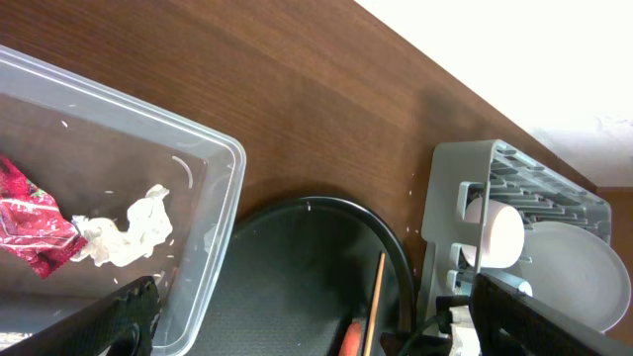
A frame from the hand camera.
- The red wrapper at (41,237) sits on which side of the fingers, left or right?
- left
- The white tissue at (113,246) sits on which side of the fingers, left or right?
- left
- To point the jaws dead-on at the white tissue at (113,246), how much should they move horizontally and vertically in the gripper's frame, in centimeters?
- left by 18.6 centimeters, down by 11.2 centimeters
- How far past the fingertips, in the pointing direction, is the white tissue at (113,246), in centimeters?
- 16.3 centimeters
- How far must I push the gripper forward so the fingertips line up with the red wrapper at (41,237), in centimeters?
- 14.9 centimeters
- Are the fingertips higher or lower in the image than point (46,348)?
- higher
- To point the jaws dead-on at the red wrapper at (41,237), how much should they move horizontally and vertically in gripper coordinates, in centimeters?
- left by 23.4 centimeters, down by 9.1 centimeters
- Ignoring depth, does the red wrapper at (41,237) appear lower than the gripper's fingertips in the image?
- no
